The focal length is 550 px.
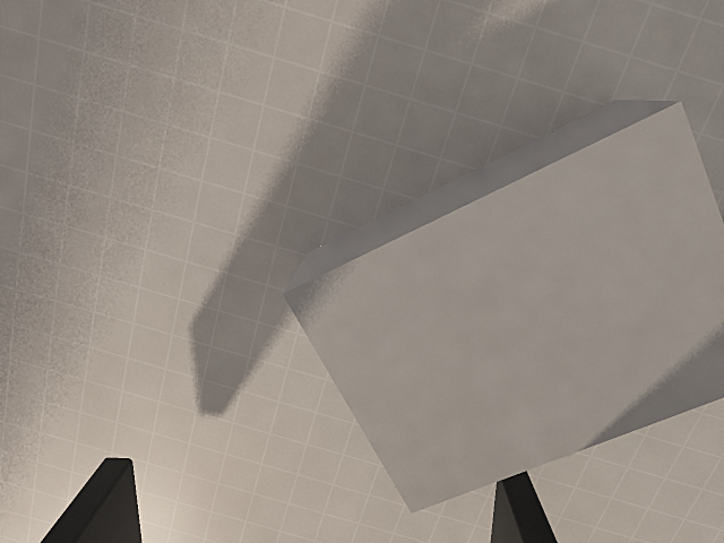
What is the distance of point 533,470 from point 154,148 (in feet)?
0.345

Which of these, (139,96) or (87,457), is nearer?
(139,96)

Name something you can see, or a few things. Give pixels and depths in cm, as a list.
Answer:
- block (527, 303): 8.5 cm

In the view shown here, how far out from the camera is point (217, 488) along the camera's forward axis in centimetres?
13.0

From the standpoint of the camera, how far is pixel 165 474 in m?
0.130

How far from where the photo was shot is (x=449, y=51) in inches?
3.84

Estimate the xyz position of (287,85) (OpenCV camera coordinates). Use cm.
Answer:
(-1.4, -3.4, 10.1)

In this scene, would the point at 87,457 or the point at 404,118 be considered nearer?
the point at 404,118

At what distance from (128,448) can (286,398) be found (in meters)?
0.041

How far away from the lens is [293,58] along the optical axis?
0.327ft

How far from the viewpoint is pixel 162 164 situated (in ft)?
0.352

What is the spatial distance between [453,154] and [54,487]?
0.400 ft

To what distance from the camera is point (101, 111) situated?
0.344ft

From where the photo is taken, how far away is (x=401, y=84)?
10.0 cm

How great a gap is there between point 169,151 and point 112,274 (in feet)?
0.097

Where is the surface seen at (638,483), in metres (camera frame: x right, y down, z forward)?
(0.061, 0.047, 0.122)

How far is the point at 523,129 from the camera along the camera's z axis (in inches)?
3.96
